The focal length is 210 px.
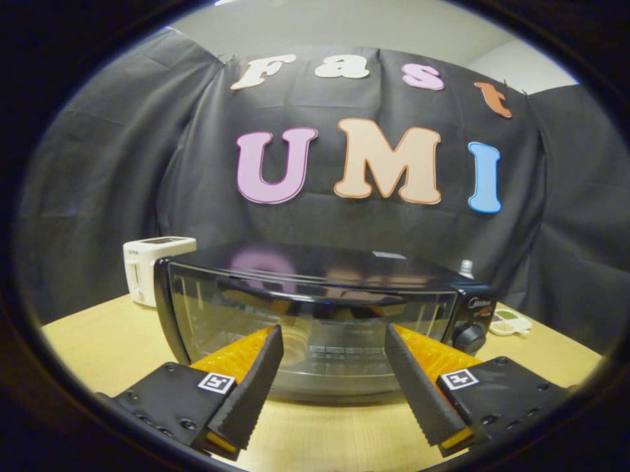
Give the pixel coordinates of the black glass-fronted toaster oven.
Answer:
(319, 321)

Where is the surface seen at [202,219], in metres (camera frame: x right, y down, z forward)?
(-0.422, -0.075, 0.725)

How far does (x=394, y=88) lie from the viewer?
601 millimetres

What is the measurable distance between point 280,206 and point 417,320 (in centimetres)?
60.0

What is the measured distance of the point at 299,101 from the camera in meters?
0.652

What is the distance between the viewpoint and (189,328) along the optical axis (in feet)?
0.584

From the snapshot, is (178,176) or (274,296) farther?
(178,176)

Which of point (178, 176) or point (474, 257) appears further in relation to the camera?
point (178, 176)

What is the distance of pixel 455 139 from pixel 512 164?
0.971ft

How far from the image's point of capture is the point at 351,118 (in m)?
0.626

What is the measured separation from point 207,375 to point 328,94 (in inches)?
35.16

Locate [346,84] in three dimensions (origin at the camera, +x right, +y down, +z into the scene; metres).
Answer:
(0.099, -0.684, 0.628)

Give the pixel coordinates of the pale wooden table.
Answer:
(103, 347)

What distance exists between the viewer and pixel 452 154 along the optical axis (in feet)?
1.934

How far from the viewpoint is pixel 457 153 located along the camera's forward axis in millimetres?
586

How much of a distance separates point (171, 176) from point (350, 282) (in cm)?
87.4

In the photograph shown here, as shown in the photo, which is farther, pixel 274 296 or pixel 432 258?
pixel 432 258

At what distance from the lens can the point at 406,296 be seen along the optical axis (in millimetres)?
148

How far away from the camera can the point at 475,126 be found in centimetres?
55.7
